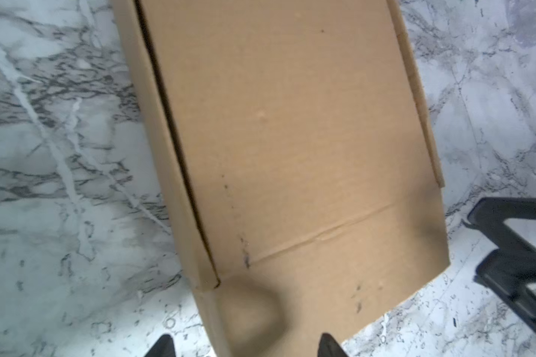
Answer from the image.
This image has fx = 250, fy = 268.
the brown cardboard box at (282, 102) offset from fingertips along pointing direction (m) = 0.06
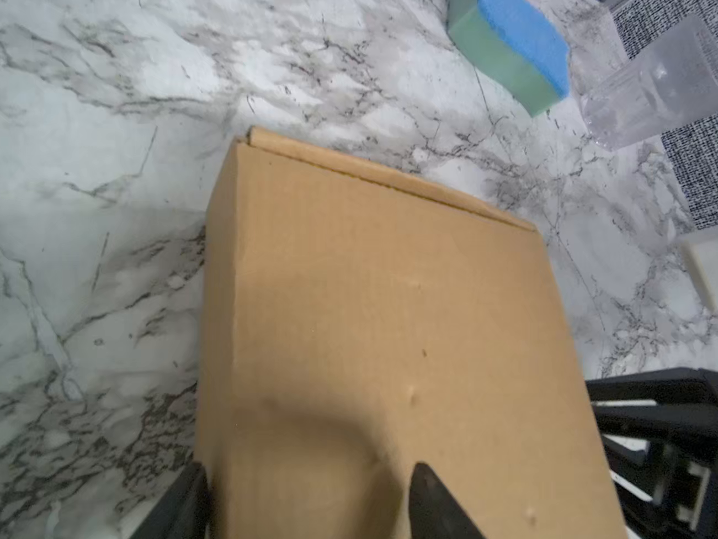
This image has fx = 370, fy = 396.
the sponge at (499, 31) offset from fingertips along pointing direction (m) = 0.25
